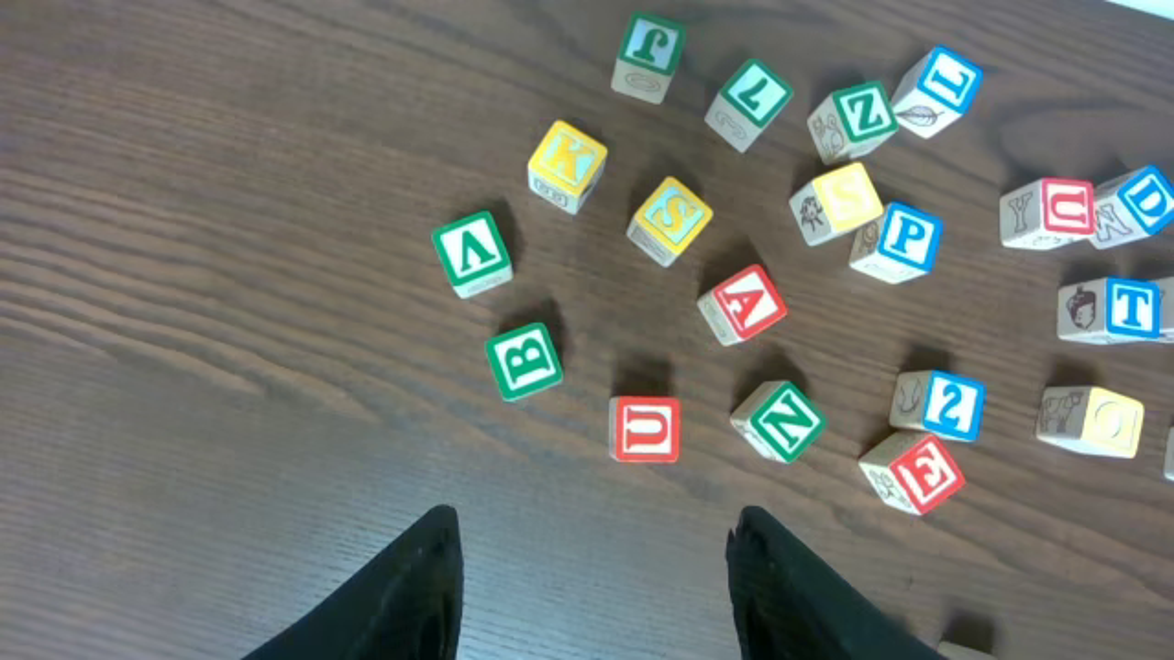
(1) width of the cube at (x=569, y=158)? [centimetres]
Solution: 3.3 centimetres
(2) what is distance of the pale block at (x=1046, y=209) to the camera
[centimetres]
Solution: 31.4 centimetres
(3) Not the length, the width: how wide is the yellow block at (x=674, y=213)? [centimetres]
Solution: 2.9 centimetres
(4) Report the depth value at the cube at (x=569, y=158). [centimetres]
Solution: 29.4 centimetres
